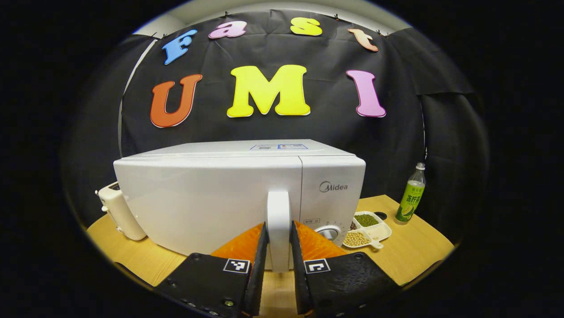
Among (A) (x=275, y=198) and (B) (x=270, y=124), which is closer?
(A) (x=275, y=198)

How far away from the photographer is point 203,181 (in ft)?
0.436

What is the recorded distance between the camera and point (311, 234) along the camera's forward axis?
0.347ft

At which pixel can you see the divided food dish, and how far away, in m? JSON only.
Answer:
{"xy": [366, 229], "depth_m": 0.277}

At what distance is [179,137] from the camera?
492mm

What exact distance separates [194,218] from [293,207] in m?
0.128

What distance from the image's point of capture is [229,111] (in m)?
0.515

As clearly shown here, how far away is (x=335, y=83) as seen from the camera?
1.693ft

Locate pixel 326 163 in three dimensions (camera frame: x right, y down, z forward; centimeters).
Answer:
(4.3, 0.5, 13.5)

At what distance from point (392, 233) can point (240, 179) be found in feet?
1.323

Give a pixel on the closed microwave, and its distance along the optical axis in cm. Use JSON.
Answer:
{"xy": [229, 195], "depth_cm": 13.8}

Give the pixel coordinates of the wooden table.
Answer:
[414,245]

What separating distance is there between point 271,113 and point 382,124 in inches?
20.02

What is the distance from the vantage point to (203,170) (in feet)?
0.428

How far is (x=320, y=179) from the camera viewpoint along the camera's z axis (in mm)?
137

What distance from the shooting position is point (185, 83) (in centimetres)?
46.5

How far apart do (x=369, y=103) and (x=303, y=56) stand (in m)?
0.391

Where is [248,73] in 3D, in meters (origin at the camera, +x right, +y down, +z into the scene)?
(-0.141, -0.417, 0.505)

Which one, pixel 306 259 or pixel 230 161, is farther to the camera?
pixel 230 161
